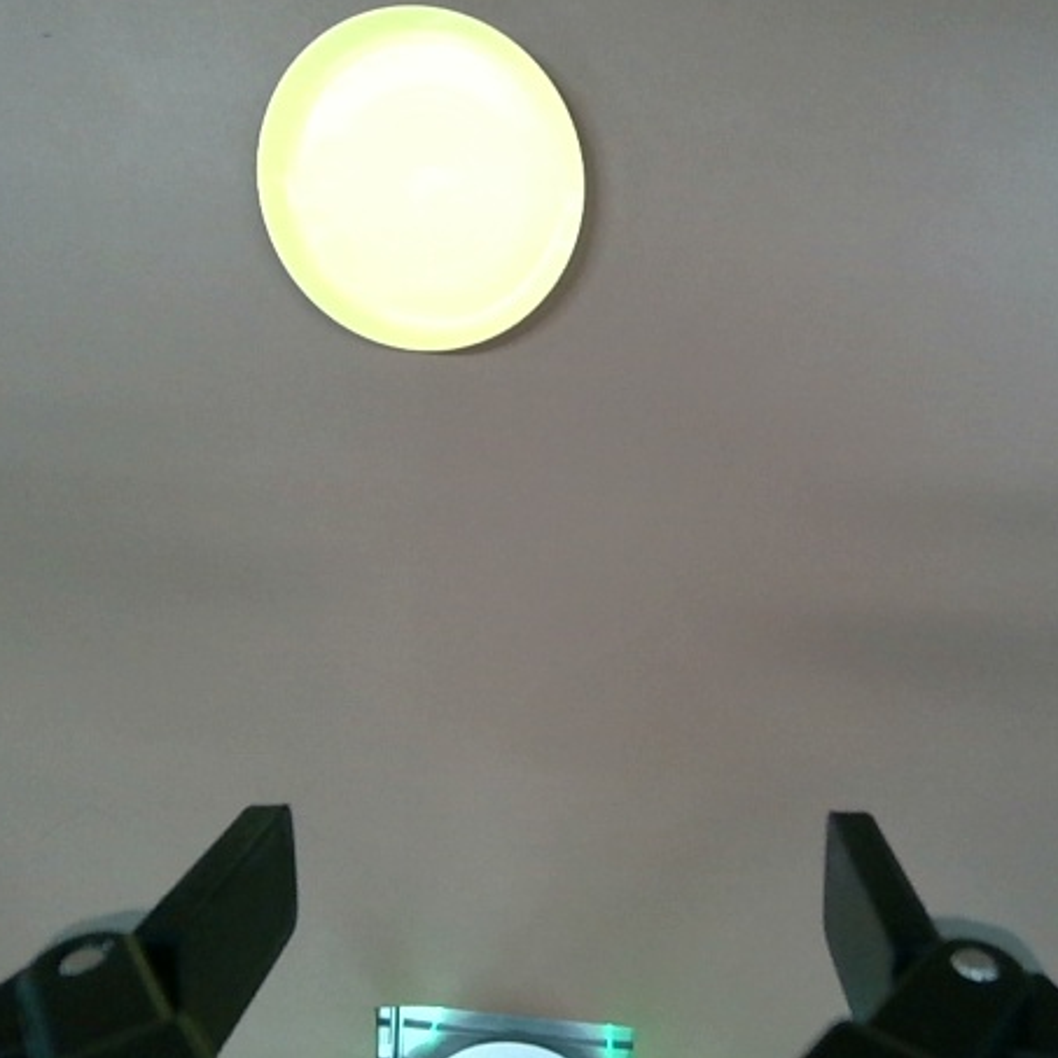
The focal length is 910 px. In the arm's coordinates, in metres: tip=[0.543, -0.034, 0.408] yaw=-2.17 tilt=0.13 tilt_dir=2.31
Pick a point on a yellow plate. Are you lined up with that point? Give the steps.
Yellow plate: at (421, 178)
Where the gripper would land: (623, 446)
Gap right in the picture ≈ -0.114 m
Gap up in the picture ≈ 0.158 m
Picture right, in the arm's axes = (cos(yaw), sin(yaw)) = (cos(-2.17), sin(-2.17)) = (-0.564, -0.826)
Picture up, in the arm's axes = (-sin(yaw), cos(yaw)) = (0.826, -0.564)
Move = gap right × picture right + gap up × picture up = -0.114 × (-0.564, -0.826) + 0.158 × (0.826, -0.564) = (0.195, 0.005) m
New position = tip + move = (0.543, -0.034) + (0.195, 0.005) = (0.738, -0.029) m
Length of the move = √(0.195² + 0.005²) = 0.195 m
Lined up (within 0.02 m)? 0.195 ≥ 0.02, so no
